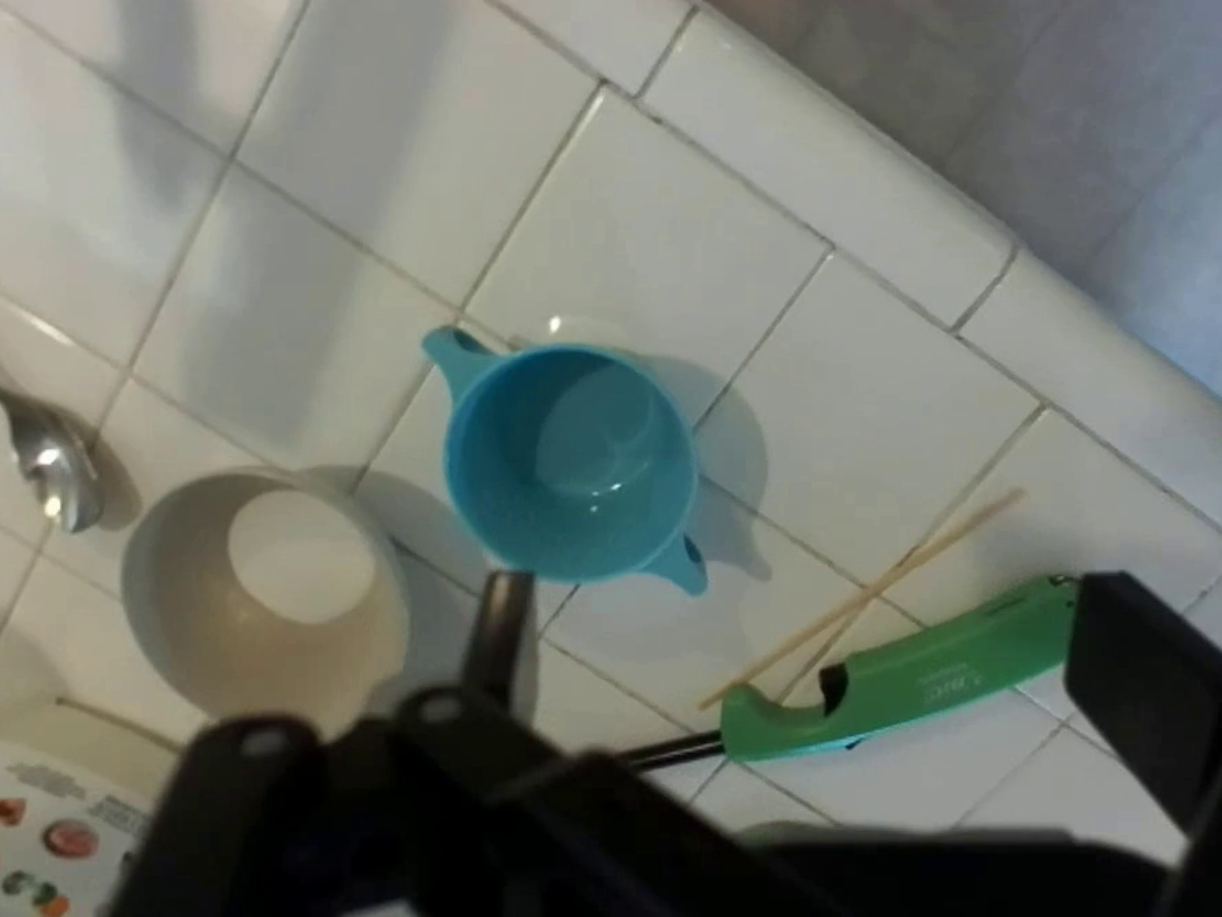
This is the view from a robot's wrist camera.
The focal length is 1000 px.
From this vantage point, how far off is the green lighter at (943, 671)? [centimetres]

44.3 centimetres

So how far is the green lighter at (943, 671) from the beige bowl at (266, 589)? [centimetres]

31.7 centimetres

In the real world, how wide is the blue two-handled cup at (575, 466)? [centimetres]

9.9 centimetres

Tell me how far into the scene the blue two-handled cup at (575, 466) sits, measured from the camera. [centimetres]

44.2 centimetres

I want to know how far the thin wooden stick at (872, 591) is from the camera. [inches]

17.9 inches

